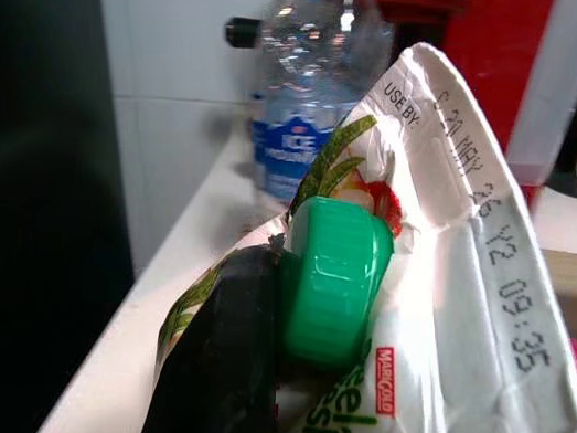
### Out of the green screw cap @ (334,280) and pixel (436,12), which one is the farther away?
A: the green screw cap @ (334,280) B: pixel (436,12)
B

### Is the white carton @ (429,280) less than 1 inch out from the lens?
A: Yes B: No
B

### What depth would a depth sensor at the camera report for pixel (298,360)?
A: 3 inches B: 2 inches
A

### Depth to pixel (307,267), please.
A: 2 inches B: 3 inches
B

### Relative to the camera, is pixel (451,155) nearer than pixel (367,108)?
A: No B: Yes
B

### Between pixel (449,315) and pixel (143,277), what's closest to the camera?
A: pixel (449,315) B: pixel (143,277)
A

